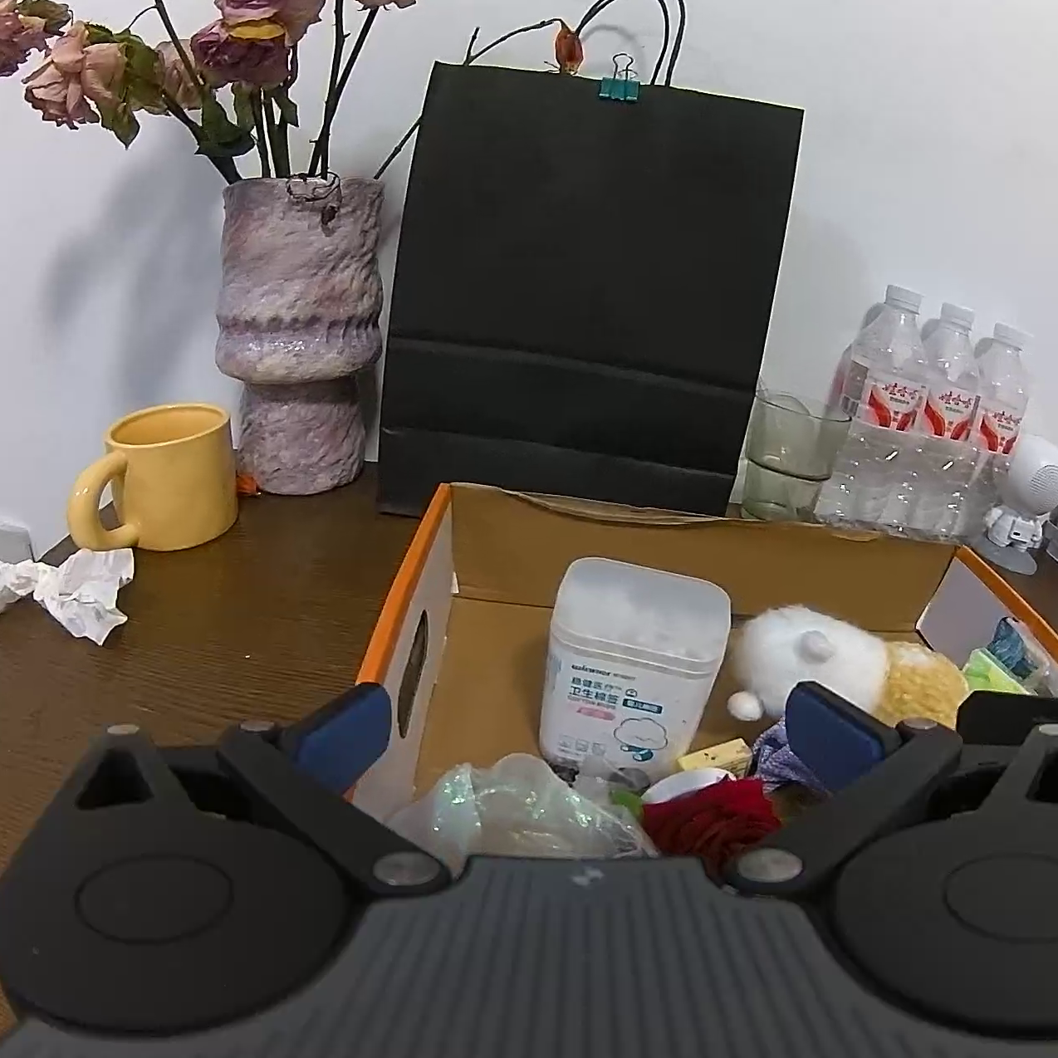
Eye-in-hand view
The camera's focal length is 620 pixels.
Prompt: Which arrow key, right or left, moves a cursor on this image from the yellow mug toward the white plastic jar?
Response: right

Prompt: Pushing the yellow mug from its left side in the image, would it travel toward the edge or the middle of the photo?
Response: the middle

